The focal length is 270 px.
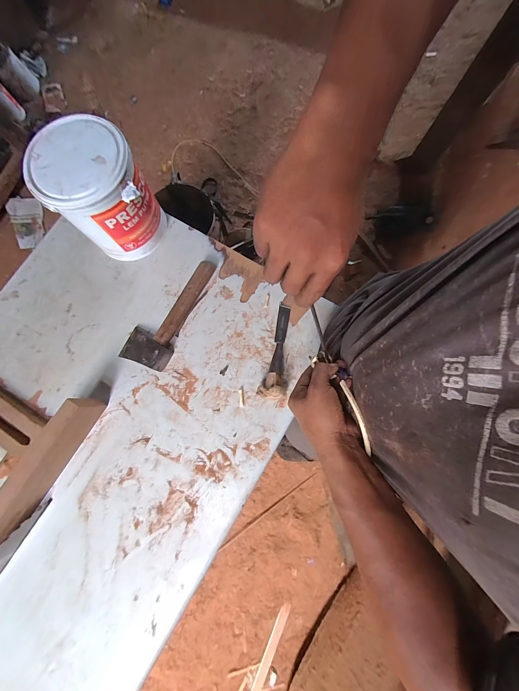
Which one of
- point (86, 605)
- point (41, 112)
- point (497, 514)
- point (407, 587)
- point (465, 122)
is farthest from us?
point (41, 112)

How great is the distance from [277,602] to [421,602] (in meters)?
1.222

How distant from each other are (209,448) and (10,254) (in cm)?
162.1

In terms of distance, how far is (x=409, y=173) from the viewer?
1166 mm

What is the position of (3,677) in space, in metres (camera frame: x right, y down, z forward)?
(-0.445, 0.579, 0.461)

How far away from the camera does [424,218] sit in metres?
1.189

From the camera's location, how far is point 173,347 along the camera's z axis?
58.7 cm

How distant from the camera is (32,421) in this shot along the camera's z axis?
533 mm

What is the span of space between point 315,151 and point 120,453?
0.599 meters

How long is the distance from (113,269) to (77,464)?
0.428m

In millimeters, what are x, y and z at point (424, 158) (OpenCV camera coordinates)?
(716, -810, 1149)

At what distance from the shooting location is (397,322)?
274mm

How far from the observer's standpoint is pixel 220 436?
546mm

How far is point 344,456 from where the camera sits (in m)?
0.308

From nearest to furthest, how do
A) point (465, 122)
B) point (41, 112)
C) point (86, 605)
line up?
point (86, 605) → point (465, 122) → point (41, 112)

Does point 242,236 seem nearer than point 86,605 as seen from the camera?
No

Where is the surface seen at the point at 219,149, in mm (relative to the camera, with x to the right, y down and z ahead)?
(-228, -1105, 1493)

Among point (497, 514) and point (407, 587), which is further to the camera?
point (407, 587)

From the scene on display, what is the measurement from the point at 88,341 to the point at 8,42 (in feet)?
6.547

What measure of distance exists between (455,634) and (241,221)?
5.051 feet

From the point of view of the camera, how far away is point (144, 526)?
0.514 m

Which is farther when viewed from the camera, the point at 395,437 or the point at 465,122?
the point at 465,122

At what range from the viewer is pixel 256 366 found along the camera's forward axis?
1.885ft
